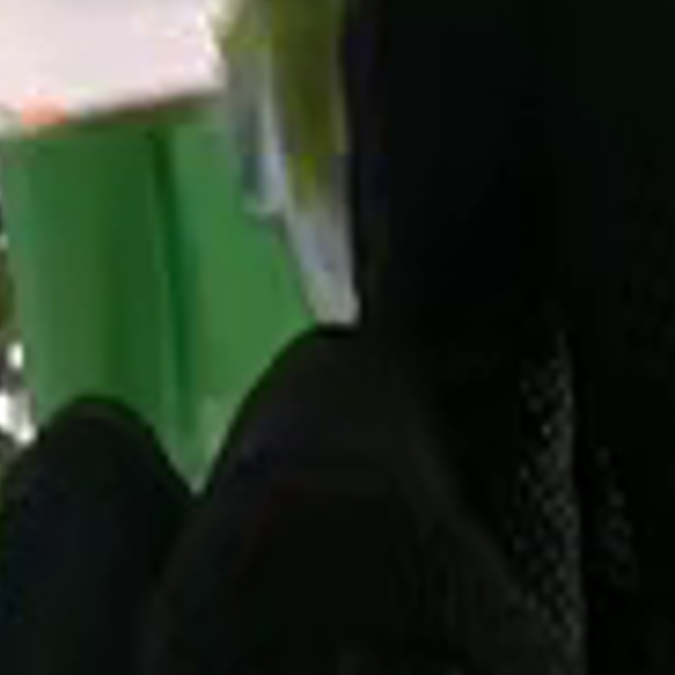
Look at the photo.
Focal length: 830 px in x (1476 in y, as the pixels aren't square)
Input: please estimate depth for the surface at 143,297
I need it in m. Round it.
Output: 1.27 meters
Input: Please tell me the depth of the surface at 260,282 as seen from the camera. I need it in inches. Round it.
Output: 48 inches
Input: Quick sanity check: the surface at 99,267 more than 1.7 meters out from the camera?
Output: No
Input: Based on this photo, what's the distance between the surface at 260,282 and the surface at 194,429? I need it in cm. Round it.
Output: 17 centimeters
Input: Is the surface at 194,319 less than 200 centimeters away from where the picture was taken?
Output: Yes
